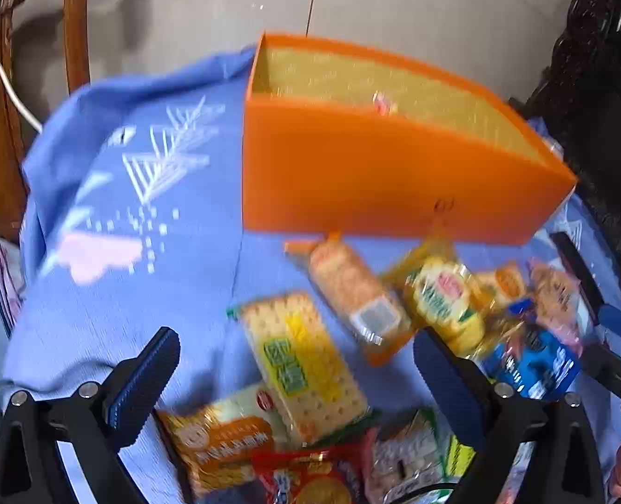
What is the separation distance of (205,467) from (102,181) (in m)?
0.280

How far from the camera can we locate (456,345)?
0.545 feet

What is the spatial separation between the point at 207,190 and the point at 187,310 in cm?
12.0

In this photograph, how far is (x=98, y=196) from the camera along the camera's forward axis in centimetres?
22.4

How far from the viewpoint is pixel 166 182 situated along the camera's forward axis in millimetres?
249

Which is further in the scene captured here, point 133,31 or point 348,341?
point 133,31

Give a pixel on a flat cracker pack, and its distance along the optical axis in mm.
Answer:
(305, 363), 152 mm

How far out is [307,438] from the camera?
126mm

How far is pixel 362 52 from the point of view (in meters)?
0.289

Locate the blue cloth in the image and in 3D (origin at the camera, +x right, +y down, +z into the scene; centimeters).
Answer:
(115,298), at (-14.3, 3.5, 17.4)

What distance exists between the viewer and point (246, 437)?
0.425ft

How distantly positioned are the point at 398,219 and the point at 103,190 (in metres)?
0.283

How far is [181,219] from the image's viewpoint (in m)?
0.227

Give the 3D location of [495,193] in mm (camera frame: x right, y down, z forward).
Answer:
(161, -50, 208)

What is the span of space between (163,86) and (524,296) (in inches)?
20.24

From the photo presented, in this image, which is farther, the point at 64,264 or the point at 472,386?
the point at 64,264

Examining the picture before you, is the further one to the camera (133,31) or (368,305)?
(133,31)

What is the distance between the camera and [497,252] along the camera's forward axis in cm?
27.5

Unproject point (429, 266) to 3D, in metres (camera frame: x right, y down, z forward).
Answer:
(0.082, 0.010, 0.185)
